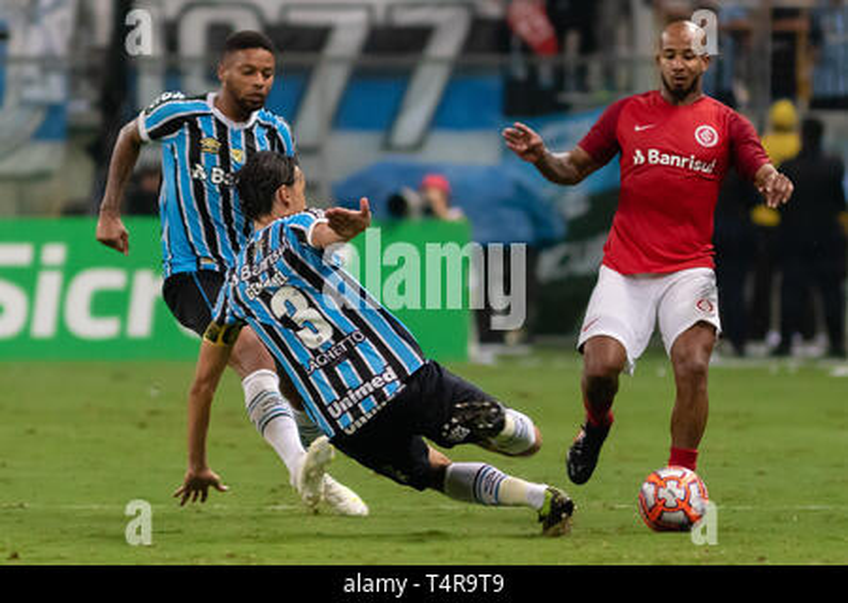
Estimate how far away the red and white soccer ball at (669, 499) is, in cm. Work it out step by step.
Edges: (637, 499), (709, 499)
Real span ≈ 30.5 cm
Apparent span = 709 − 637 = 72 px
Focal length ≈ 1980 px
Depth = focal length × real span ÷ apparent span = 1980 × 30.5 ÷ 72 = 838.8 cm
